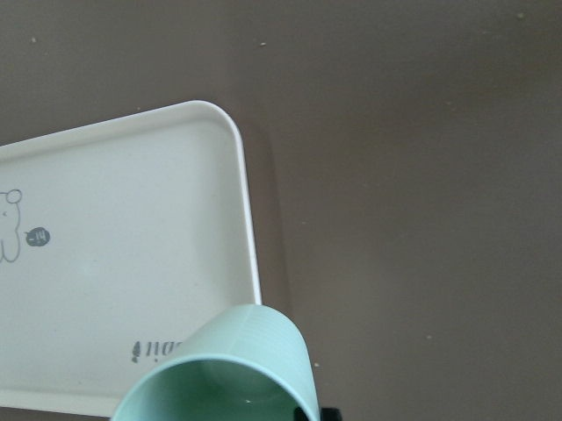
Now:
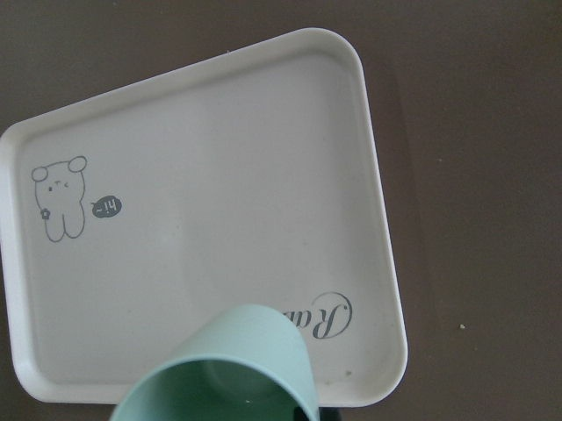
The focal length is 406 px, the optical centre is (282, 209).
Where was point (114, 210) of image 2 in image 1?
[44, 241]
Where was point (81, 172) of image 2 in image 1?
[16, 204]
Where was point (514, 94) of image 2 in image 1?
[359, 171]
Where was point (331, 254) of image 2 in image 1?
[215, 295]
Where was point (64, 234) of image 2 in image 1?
[3, 257]
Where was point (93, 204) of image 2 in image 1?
[26, 234]
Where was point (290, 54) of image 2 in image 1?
[187, 118]
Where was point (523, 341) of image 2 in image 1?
[358, 380]
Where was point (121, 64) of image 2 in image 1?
[52, 110]
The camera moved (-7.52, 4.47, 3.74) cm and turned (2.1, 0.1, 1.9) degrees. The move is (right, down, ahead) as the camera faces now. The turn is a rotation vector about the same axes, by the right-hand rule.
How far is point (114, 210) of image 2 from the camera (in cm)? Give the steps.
Match in image 1: (44, 241)
Lens distortion: small
Corrected for the turn = (44, 241) rotated by (-2.1, -0.1, -1.9) degrees = (44, 264)
Parallax in x = 44 - 114 = -70 px
Pixels from centre = 44 - 282 = -238 px
Depth = (focal length * move right - pixels from centre * move ahead) / parallax = (406 * (-7.52) - (-238) * 3.74) / (-70) = (-3053.12 - (-890.12)) / (-70) = -2163 / (-70) = 30.9 cm
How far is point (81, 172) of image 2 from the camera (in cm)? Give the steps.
Match in image 1: (16, 204)
Lens distortion: small
Corrected for the turn = (16, 204) rotated by (-2.1, -0.1, -1.9) degrees = (15, 228)
Parallax in x = 15 - 81 = -66 px
Pixels from centre = 15 - 282 = -267 px
Depth = (focal length * move right - pixels from centre * move ahead) / parallax = (406 * (-7.52) - (-267) * 3.74) / (-66) = (-3053.12 - (-998.58)) / (-66) = -2054.54 / (-66) = 31.1 cm
